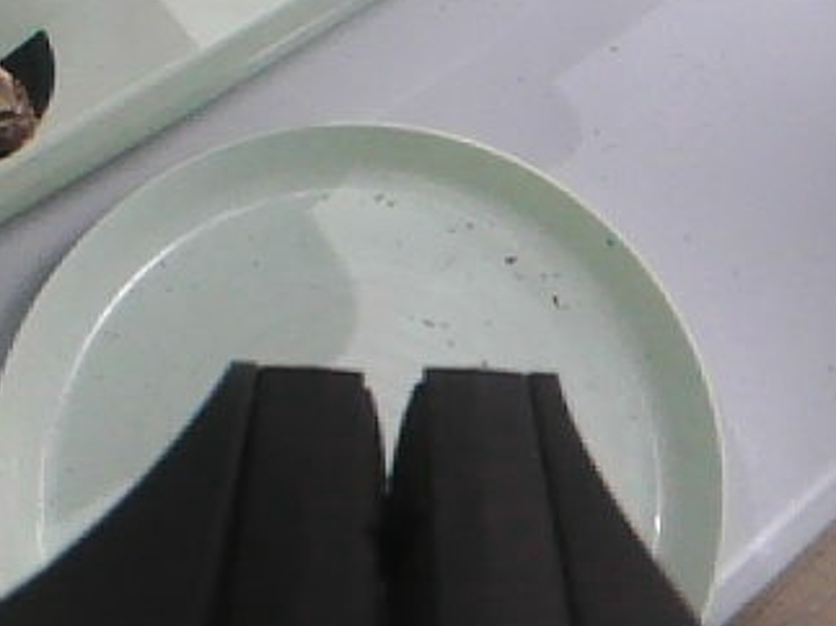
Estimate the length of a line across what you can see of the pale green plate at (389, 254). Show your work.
True span ≈ 17.9 cm
Opposite edges: (12, 352), (700, 370)
Span in the image = √((700 − 12)² + (370 − 352)²) = 688 px
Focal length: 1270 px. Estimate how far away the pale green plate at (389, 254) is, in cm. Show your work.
Distance from the camera = focal length × true span ÷ span in the image = 1270 × 17.9 ÷ 688 = 33.0 cm
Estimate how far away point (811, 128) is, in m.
0.400
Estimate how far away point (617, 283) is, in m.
0.353
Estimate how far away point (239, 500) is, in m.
0.093
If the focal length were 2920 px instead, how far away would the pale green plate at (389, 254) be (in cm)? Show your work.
Distance from the camera = focal length × true span ÷ span in the image = 2920 × 17.9 ÷ 688 = 76.0 cm
